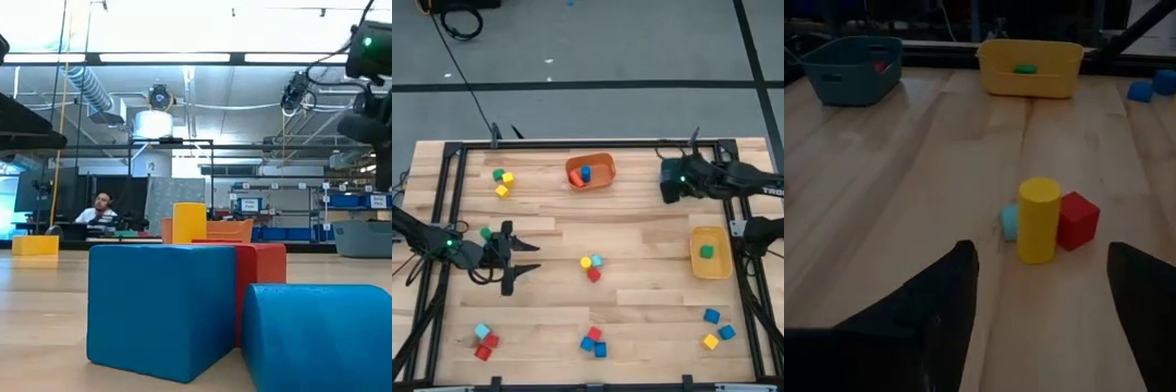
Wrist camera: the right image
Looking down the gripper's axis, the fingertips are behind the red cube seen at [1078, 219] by 14.2 cm.
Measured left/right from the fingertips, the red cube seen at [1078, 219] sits 3.5 cm to the right.
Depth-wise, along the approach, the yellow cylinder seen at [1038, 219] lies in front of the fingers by 12.1 cm.
